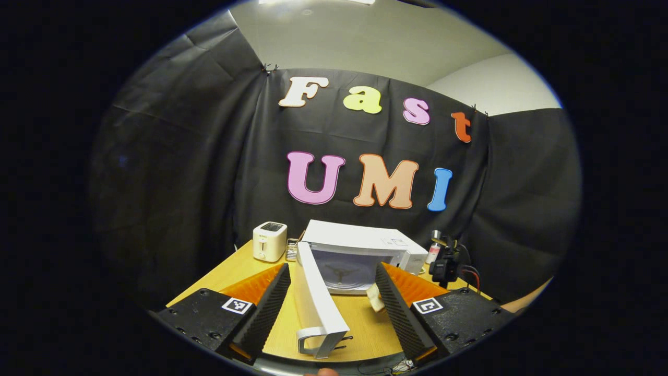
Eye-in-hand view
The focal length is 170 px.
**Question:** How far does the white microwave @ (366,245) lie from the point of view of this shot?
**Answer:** The range from the camera to the white microwave @ (366,245) is 46.2 centimetres.

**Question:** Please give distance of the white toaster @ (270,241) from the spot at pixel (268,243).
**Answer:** The distance from the white toaster @ (270,241) to the spot at pixel (268,243) is 1.6 centimetres.

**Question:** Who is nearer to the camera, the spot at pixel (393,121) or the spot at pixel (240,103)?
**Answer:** The nearer to the camera, of the spot at pixel (393,121) and the spot at pixel (240,103), is the spot at pixel (240,103).

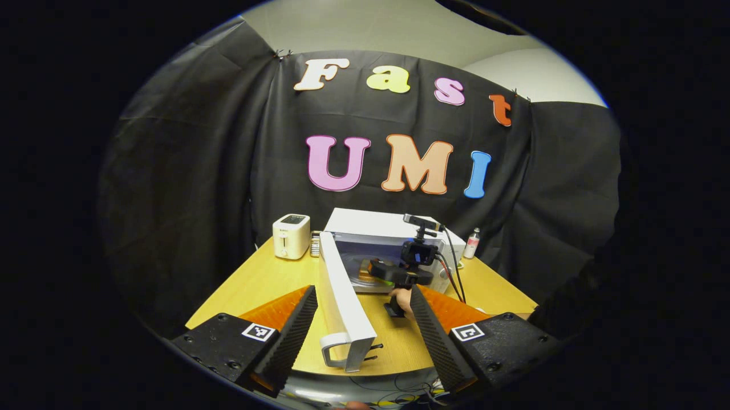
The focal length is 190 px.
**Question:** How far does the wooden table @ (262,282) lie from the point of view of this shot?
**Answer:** The range from the camera to the wooden table @ (262,282) is 49.4 centimetres.

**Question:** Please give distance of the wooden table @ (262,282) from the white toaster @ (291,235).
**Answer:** The distance from the wooden table @ (262,282) to the white toaster @ (291,235) is 23.2 centimetres.

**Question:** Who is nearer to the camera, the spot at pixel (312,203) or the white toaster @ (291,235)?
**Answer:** The nearer to the camera, of the spot at pixel (312,203) and the white toaster @ (291,235), is the white toaster @ (291,235).

